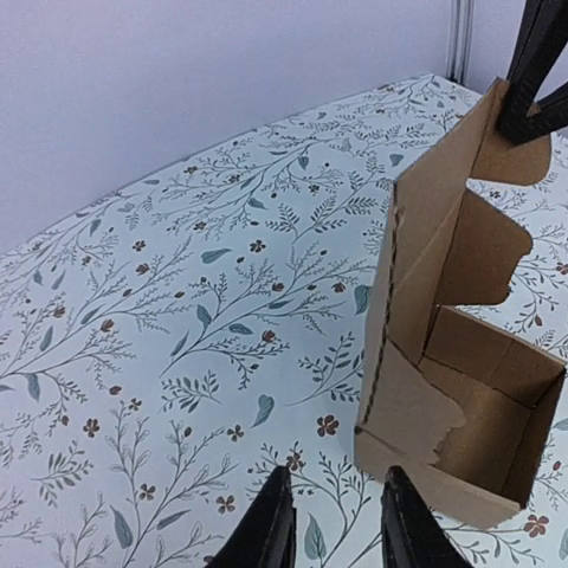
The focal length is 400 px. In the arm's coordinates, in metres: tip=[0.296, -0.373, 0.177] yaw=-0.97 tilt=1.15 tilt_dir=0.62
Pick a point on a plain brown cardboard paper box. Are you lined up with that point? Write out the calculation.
Plain brown cardboard paper box: pixel (437, 355)
Where the gripper would land if it went straight down: (347, 536)
Gap right in the image ≈ 0.069 m
Gap up in the image ≈ 0.129 m
Image right, in the arm's axes = (cos(yaw), sin(yaw)) = (cos(-0.97), sin(-0.97)) = (0.565, -0.825)
Image up, in the arm's axes = (-sin(yaw), cos(yaw)) = (0.825, 0.565)
Move = gap right · image right + gap up · image up = 0.069 · (0.565, -0.825) + 0.129 · (0.825, 0.565) = (0.145, 0.016) m
Target = tip + move = (0.296, -0.373) + (0.145, 0.016) = (0.441, -0.357) m
Length of the move = √(0.145² + 0.016²) = 0.146 m
Lined up (within 0.02 m)? 0.146 ≥ 0.02, so no
